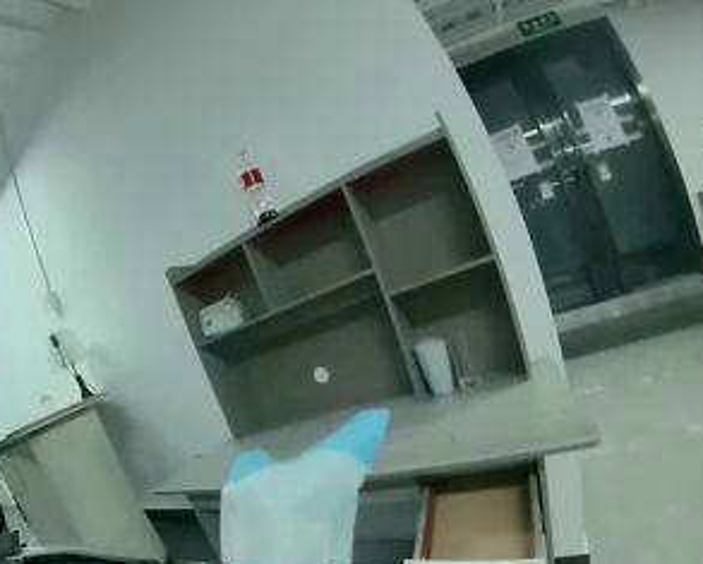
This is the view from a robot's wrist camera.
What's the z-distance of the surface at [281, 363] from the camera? 111 centimetres
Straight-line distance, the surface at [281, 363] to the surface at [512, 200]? 79 centimetres
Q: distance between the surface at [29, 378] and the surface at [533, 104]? 460 centimetres
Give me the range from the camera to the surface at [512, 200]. 88 centimetres
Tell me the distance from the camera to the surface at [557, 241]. 330 centimetres
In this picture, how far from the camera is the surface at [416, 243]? 96 centimetres
